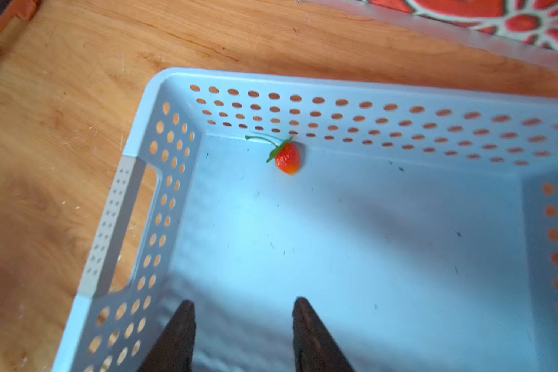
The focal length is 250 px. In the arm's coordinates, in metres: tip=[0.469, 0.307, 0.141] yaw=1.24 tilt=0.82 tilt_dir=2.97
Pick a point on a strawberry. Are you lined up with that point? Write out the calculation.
Strawberry: at (286, 152)
Spot straight below the gripper: (270, 291)
Error right in the picture ~ 0.017 m
Error up in the picture ~ 0.105 m
Picture right, in the arm's axes = (cos(yaw), sin(yaw)) = (cos(1.24), sin(1.24)) = (0.325, 0.946)
Picture up, in the arm's axes = (-sin(yaw), cos(yaw)) = (-0.946, 0.325)
Move = error right * picture right + error up * picture up = 0.017 * (0.325, 0.946) + 0.105 * (-0.946, 0.325) = (-0.094, 0.050) m
Goal = tip + move = (0.469, 0.307) + (-0.094, 0.050) = (0.375, 0.357) m
Distance to move = sqrt((-0.094)**2 + 0.050**2) = 0.106 m
Lined up (within 0.02 m)? 0.106 >= 0.02, so no
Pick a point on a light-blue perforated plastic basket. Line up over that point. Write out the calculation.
Light-blue perforated plastic basket: at (434, 229)
Spot straight below the gripper: (270, 291)
Error right in the picture ~ 0.130 m
Error up in the picture ~ 0.044 m
Picture right, in the arm's axes = (cos(yaw), sin(yaw)) = (cos(1.24), sin(1.24)) = (0.325, 0.946)
Picture up, in the arm's axes = (-sin(yaw), cos(yaw)) = (-0.946, 0.325)
Move = error right * picture right + error up * picture up = 0.130 * (0.325, 0.946) + 0.044 * (-0.946, 0.325) = (0.001, 0.137) m
Goal = tip + move = (0.469, 0.307) + (0.001, 0.137) = (0.470, 0.444) m
Distance to move = sqrt(0.001**2 + 0.137**2) = 0.137 m
Lined up to begin with (within 0.02 m)? 0.137 >= 0.02, so no
